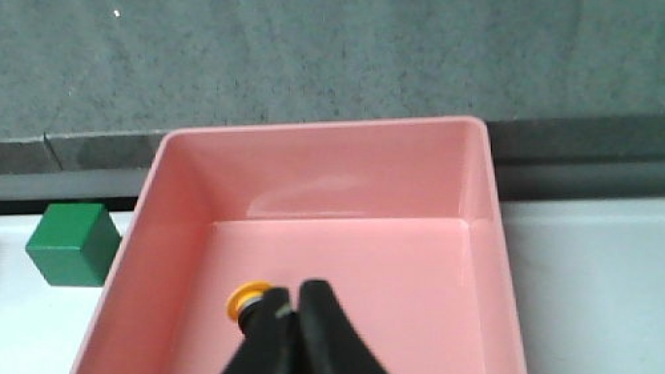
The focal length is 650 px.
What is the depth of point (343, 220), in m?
0.55
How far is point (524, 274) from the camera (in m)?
0.49
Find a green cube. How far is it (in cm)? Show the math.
Position in the image: (73, 244)
Endpoints: (72, 204), (72, 285)
Size in the image = 285 − 204 = 81 px
True size ≈ 6.5 cm
Depth = focal length × true size / size in the image = 650 × 6.5 / 81 = 52.2 cm
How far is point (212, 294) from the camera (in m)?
0.51
